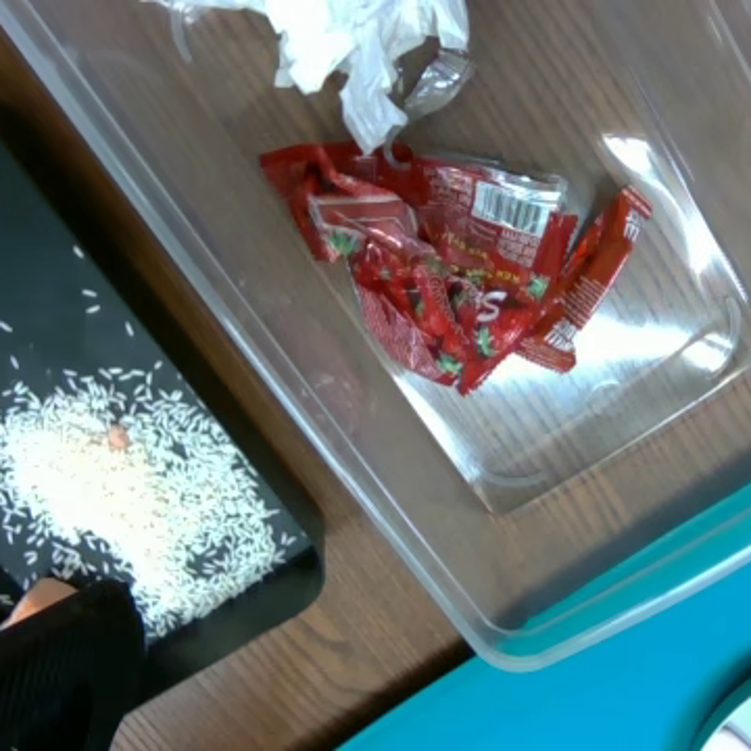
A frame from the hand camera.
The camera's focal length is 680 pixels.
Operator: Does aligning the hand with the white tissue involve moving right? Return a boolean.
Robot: False
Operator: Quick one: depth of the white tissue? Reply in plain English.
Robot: In camera coordinates, the white tissue has a depth of 23.7 cm.
